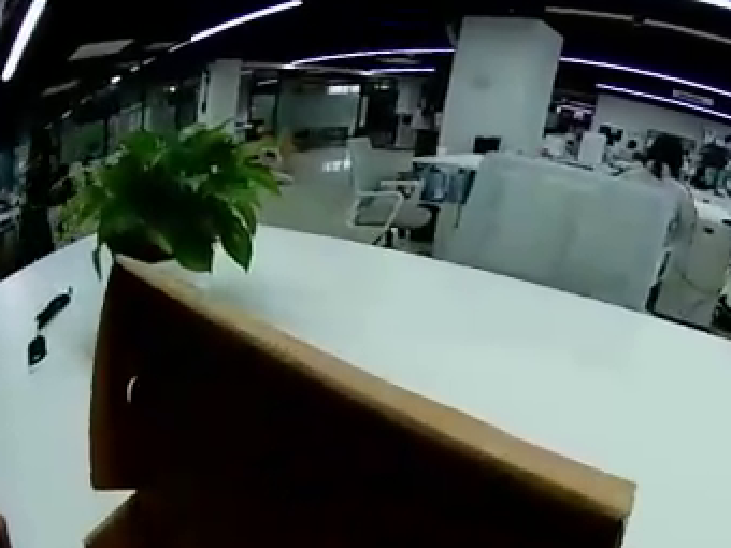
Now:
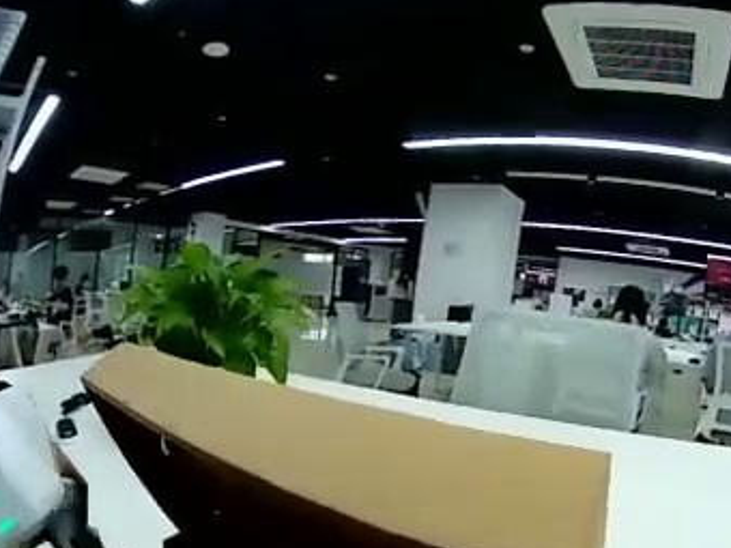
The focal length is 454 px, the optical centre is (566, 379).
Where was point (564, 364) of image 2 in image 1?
[585, 219]
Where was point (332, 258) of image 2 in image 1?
[358, 89]
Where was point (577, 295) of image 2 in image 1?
[613, 134]
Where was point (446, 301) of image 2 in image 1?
[472, 133]
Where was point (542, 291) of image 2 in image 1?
[577, 127]
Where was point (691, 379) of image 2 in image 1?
[721, 241]
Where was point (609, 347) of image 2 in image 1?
[634, 212]
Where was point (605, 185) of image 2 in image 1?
[653, 29]
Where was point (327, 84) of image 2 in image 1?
out of view
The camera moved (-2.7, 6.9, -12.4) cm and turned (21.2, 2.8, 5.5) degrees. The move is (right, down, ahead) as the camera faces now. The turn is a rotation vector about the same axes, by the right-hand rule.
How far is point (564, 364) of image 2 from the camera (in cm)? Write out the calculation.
Match in image 1: (585, 219)
Lens distortion: small
Without the rotation = (585, 219) rotated by (-21.2, -2.8, -5.5) degrees = (555, 393)
Shift in y = 393 - 364 = 29 px
Pixels from centre = 393 - 379 = 14 px
Depth = (focal length * move down - pixels from centre * move ahead) / shift = (454 * 6.9 - 14 * (-12.4)) / 29 = (3132.6 - (-173.6)) / 29 = 3306.2 / 29 = 114.0 cm
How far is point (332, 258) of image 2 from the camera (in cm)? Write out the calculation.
Match in image 1: (358, 89)
Lens distortion: too large to triangulate
Depth ≈ 466.3 cm
